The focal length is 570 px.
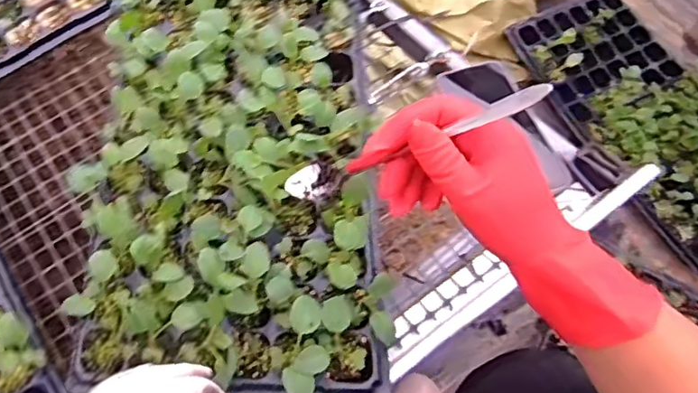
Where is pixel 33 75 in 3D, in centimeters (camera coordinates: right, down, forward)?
(-61.0, -23.5, 99.9)

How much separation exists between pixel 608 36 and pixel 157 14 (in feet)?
2.883

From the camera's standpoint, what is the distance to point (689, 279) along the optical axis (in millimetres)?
1018

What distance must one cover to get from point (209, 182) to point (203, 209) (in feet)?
0.094

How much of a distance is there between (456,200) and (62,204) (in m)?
0.428

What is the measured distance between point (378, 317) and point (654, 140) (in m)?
0.759

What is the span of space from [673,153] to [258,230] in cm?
84.1

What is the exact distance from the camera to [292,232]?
0.537 meters

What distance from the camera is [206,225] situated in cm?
50.0

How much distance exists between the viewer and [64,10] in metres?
0.620

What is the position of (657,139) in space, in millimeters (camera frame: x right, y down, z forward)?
(505, -100, 1093)

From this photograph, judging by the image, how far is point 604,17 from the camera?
1161 mm

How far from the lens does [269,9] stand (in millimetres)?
654

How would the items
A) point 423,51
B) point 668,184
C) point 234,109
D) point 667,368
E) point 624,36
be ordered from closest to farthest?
1. point 667,368
2. point 234,109
3. point 423,51
4. point 668,184
5. point 624,36

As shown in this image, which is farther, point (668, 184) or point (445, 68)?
point (668, 184)

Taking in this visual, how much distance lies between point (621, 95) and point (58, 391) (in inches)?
40.62

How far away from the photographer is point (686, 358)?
38.1 centimetres

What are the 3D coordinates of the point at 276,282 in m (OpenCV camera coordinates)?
(-0.065, 0.073, 0.488)

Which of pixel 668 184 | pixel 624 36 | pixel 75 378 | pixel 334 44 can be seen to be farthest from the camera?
pixel 624 36

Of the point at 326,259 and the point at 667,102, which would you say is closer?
the point at 326,259

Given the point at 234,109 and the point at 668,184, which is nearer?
the point at 234,109

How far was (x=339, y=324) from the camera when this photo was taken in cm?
47.2

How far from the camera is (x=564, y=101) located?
3.659 ft
